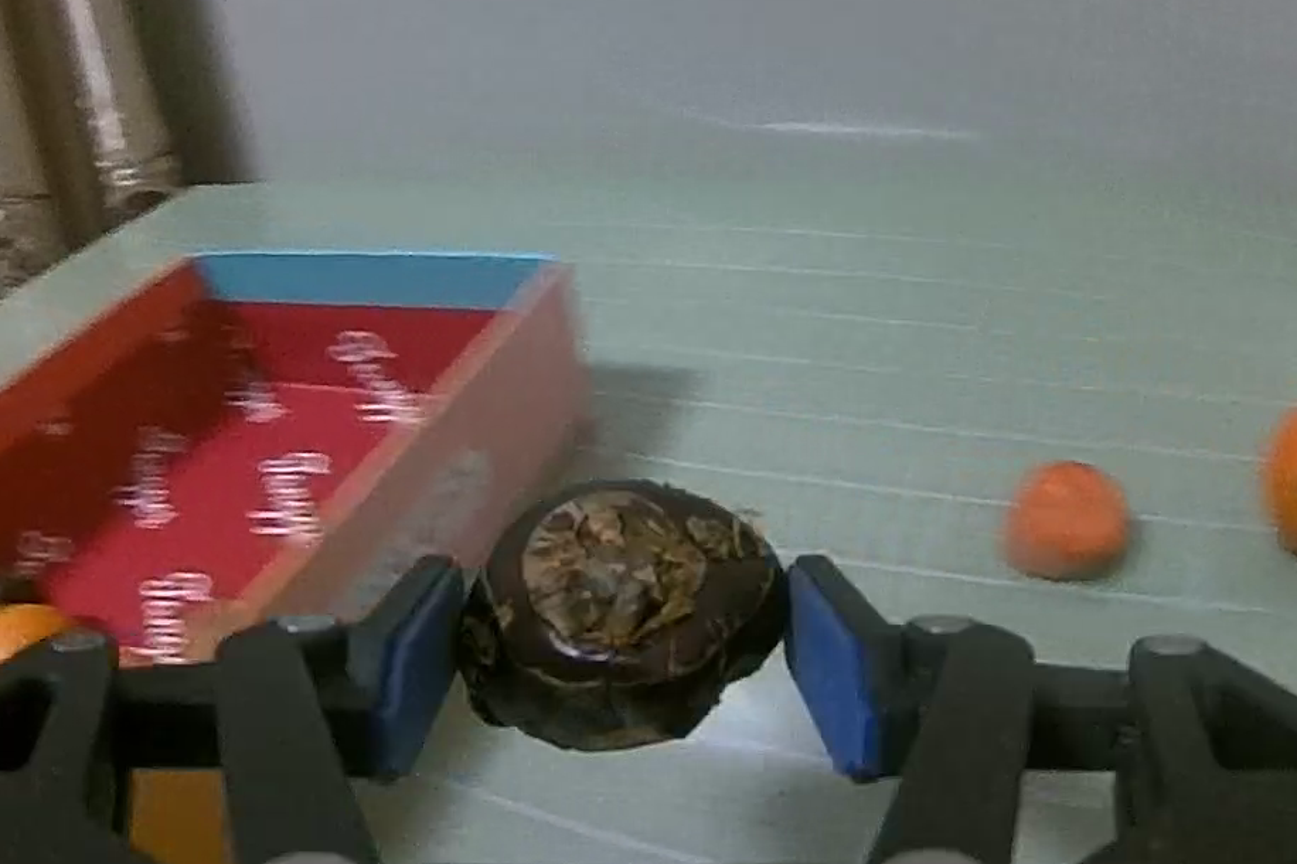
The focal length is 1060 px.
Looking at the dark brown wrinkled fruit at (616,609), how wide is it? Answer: Approximately 3.6 cm
